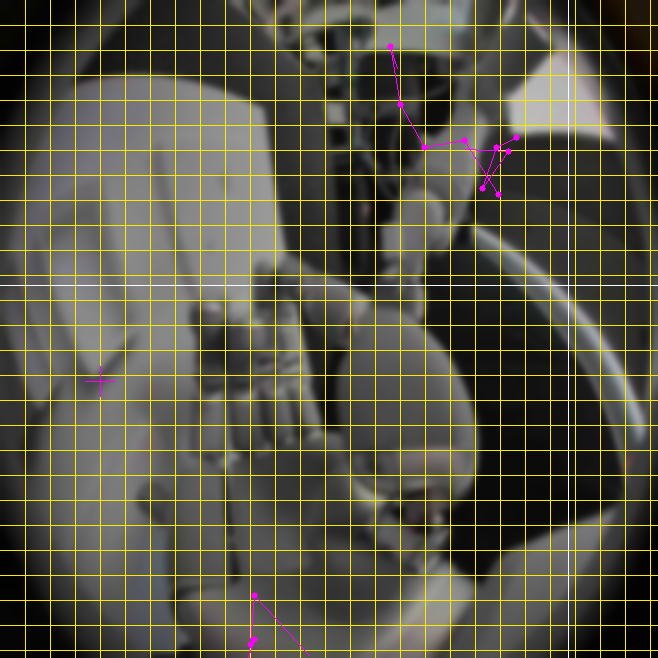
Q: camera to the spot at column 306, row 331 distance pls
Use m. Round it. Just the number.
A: 0.35
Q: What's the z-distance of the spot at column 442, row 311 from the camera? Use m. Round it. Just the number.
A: 1.05
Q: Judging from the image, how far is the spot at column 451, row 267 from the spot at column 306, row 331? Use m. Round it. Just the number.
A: 1.72
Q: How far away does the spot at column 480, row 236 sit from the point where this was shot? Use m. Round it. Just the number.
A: 1.74
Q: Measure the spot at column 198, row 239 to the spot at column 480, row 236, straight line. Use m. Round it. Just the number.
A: 2.80
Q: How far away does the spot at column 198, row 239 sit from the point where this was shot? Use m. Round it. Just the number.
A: 0.11
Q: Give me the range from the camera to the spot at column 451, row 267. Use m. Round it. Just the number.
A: 1.46
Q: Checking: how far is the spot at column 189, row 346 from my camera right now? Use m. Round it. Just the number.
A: 0.12
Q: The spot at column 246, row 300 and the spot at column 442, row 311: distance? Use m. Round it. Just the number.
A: 1.22
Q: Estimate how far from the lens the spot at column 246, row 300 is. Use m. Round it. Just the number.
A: 0.17
